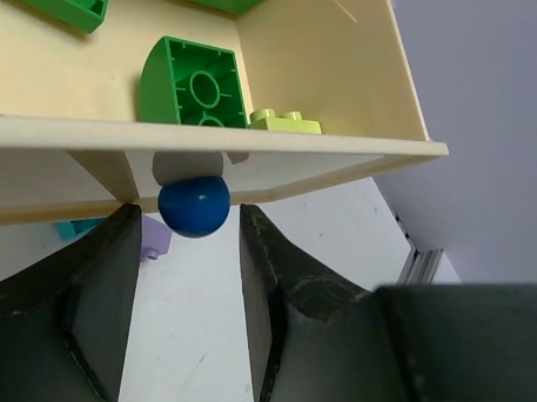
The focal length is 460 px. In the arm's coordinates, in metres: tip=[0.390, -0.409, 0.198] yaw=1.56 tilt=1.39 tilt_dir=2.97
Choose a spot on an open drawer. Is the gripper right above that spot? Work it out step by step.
Open drawer: at (133, 127)
Going straight down, the gripper lands at: (188, 213)
Offset right in the image ~ -0.055 m
Offset up in the image ~ -0.012 m (measured parallel to the ground, though from here the point appears above the landing spot)
Image right, in the arm's axes = (cos(yaw), sin(yaw)) = (cos(1.56), sin(1.56)) = (0.011, 1.000)
Image up, in the arm's axes = (-sin(yaw), cos(yaw)) = (-1.000, 0.011)
Move = offset right * image right + offset up * image up = -0.055 * (0.011, 1.000) + (-0.012) * (-1.000, 0.011) = (0.011, -0.055) m
Goal = tip + move = (0.390, -0.409) + (0.011, -0.055) = (0.401, -0.464) m
Distance to move = sqrt(0.011**2 + (-0.055)**2) = 0.056 m
Lined up (within 0.02 m)? 0.056 >= 0.02, so no
